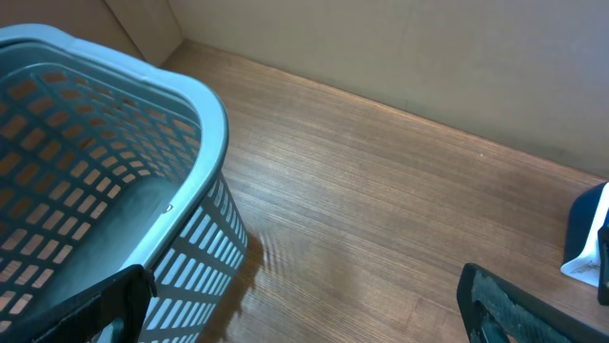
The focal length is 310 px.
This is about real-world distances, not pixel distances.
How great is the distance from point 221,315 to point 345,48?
1.490 feet

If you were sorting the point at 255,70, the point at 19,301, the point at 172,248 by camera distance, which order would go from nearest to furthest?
1. the point at 172,248
2. the point at 19,301
3. the point at 255,70

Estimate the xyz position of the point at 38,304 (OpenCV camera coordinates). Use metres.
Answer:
(-0.362, 0.179, 0.415)

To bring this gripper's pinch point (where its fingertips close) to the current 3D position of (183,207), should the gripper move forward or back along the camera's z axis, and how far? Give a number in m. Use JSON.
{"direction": "forward", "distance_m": 0.096}

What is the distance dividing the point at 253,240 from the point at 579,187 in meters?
0.499

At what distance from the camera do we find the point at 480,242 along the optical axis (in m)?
0.436

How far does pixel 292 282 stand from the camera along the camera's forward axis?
1.429 feet

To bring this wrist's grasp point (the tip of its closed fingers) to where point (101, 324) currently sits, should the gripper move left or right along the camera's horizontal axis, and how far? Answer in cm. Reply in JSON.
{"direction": "left", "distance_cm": 4.9}

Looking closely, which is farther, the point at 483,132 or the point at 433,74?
the point at 483,132

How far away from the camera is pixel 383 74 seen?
523 millimetres

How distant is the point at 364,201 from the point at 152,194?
0.334m

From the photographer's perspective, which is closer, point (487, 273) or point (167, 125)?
point (487, 273)

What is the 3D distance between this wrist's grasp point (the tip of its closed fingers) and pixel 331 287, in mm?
358

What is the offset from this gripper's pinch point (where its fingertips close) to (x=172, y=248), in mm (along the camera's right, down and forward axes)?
(-97, 22, 133)

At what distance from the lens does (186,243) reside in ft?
0.797

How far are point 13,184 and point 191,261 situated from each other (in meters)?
0.257

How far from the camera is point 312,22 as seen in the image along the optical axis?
501mm

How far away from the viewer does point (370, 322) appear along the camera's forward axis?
403 millimetres

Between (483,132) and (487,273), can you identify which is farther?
(483,132)

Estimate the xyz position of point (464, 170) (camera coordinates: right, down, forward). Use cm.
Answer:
(25.6, -0.4, 49.1)

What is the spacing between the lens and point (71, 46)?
27.8cm

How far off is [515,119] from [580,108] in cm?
7.8

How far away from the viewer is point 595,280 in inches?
15.16

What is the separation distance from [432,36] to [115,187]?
0.512 meters

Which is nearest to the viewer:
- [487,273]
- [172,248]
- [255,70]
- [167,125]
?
[487,273]

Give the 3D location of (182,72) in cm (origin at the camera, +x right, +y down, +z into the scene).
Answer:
(-26.3, -21.3, 65.9)

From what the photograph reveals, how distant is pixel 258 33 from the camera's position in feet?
1.910
